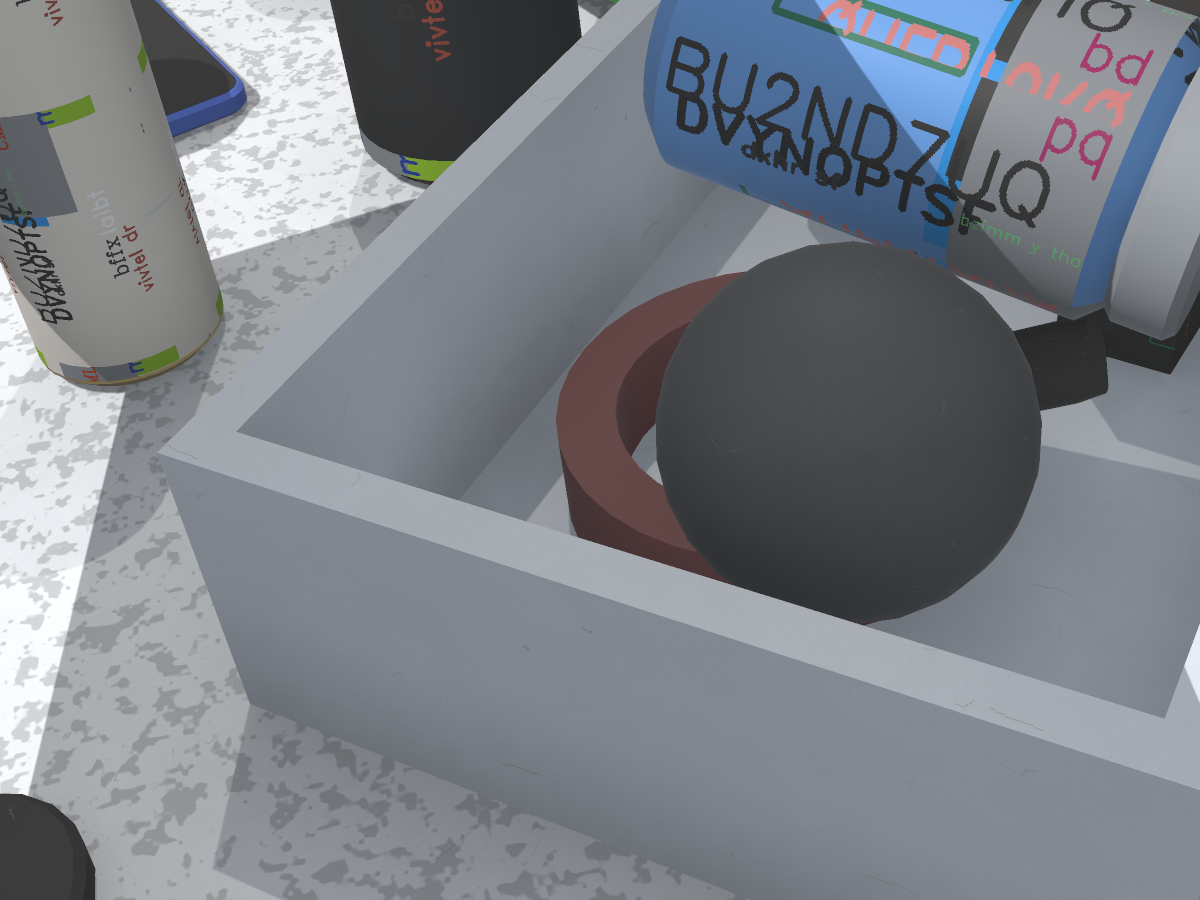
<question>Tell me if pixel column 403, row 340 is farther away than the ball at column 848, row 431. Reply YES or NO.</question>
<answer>YES</answer>
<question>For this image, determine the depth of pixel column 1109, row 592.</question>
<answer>The depth is 37.3 centimetres.</answer>
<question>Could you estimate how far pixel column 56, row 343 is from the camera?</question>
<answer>About 45.9 centimetres from the camera.</answer>
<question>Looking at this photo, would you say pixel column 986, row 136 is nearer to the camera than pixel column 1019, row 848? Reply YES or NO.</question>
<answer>NO</answer>
